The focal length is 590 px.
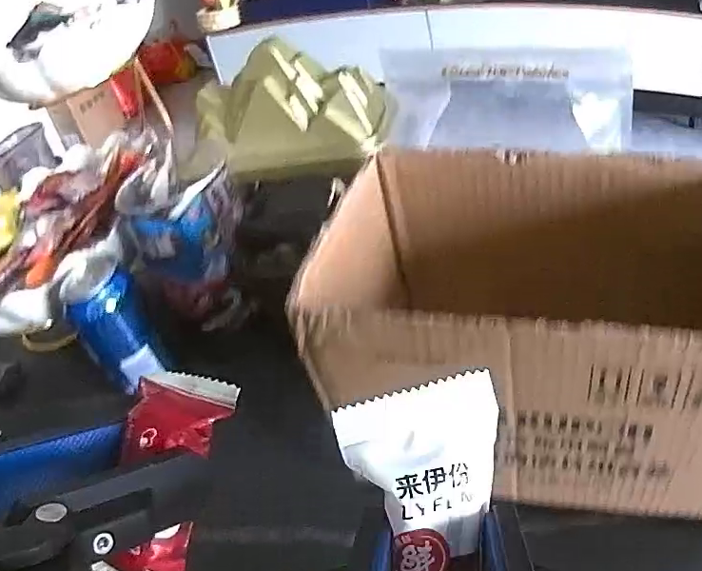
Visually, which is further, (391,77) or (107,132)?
(107,132)

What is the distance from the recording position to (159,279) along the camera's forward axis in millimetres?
471

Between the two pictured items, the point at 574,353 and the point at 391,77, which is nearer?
the point at 574,353

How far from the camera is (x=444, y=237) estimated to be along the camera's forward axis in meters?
0.389

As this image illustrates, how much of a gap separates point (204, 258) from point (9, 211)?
31.2 cm

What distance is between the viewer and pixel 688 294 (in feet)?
1.130

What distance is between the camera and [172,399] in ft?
0.491

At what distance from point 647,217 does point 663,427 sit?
14.5 centimetres

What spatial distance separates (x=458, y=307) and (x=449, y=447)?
0.320 meters

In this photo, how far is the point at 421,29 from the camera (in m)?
1.313

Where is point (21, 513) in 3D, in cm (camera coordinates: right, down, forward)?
(-6.9, 4.3, 10.0)

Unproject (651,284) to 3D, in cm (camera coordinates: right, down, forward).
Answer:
(19.7, -0.5, 35.2)

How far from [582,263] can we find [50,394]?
48.6 centimetres

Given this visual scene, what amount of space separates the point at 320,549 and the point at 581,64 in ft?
1.266

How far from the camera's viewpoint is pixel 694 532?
0.275m

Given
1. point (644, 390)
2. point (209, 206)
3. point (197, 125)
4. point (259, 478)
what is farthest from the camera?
point (197, 125)

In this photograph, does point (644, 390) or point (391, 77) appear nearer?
point (644, 390)

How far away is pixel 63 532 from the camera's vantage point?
0.309 feet

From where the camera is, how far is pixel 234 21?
1.489 m

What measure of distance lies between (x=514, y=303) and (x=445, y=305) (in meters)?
0.051

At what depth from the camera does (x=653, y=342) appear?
0.204 meters

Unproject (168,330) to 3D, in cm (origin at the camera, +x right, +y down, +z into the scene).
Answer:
(-16.1, 3.6, 49.8)

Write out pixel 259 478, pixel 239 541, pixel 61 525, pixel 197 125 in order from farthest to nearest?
pixel 197 125
pixel 259 478
pixel 239 541
pixel 61 525
